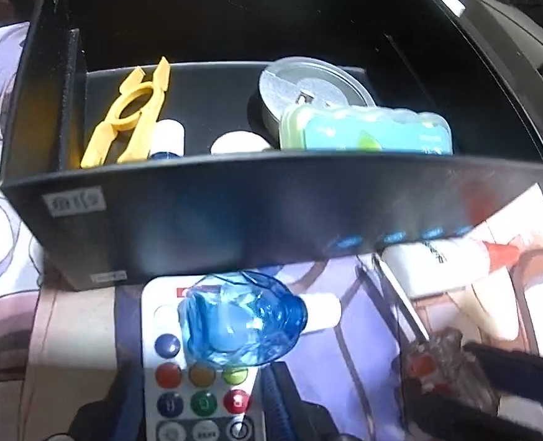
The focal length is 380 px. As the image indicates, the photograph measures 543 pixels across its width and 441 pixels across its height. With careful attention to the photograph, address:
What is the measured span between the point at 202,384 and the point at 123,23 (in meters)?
0.157

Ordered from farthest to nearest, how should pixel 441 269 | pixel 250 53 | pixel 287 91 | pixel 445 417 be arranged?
pixel 250 53, pixel 287 91, pixel 441 269, pixel 445 417

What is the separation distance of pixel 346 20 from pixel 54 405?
0.718 ft

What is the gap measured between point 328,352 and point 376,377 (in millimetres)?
23

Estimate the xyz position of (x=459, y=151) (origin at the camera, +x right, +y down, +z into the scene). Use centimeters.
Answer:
(8.9, -3.4, 16.3)

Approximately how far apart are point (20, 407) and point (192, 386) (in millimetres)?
63

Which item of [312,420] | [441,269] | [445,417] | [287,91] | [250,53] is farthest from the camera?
[250,53]

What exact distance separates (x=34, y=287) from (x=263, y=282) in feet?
0.277

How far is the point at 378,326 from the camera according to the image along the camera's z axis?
0.148 metres

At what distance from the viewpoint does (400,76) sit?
0.192 metres

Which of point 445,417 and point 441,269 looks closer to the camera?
point 445,417

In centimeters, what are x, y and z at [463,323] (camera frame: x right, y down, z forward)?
(9.3, 4.5, 16.0)

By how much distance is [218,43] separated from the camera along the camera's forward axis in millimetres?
178

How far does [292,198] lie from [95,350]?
0.084m

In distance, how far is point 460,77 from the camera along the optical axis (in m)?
0.154

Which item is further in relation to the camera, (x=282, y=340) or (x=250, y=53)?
(x=250, y=53)

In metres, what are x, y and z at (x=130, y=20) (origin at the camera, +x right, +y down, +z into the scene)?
(-0.060, -0.095, 0.150)

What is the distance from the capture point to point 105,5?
0.138 meters

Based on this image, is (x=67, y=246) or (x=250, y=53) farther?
(x=250, y=53)

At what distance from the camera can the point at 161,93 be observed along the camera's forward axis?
15.2 centimetres

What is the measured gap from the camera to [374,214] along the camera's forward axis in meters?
0.121

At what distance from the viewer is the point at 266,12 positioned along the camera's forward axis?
16.7 centimetres

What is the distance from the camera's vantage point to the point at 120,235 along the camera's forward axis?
9.3cm
